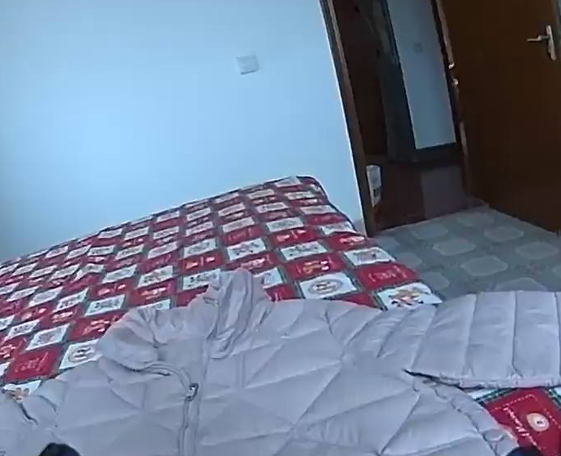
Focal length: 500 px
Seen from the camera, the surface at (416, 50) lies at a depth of 147.5 in.
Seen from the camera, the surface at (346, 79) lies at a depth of 95.2 in.
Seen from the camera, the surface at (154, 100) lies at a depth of 88.4 in.
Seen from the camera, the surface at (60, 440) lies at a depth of 16.6 in.
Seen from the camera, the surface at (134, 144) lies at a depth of 89.0 in.
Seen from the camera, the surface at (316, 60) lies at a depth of 93.1 in.
